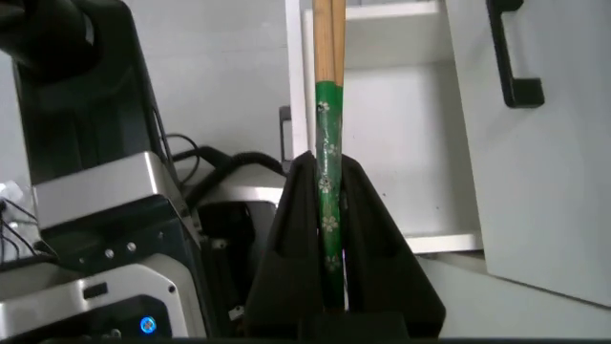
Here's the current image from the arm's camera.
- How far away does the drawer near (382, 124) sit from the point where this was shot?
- 0.522 m
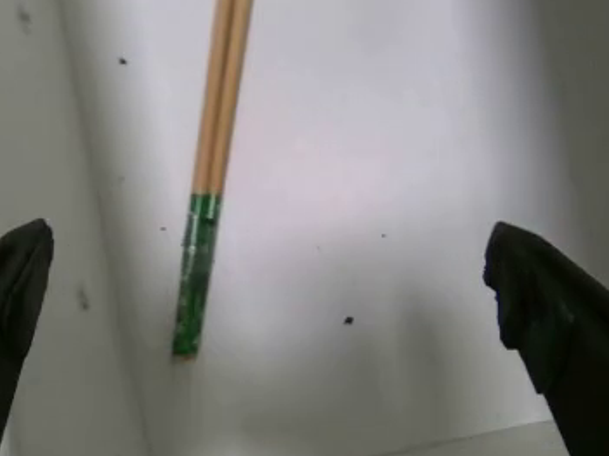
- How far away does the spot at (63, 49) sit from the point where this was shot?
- 0.239 m
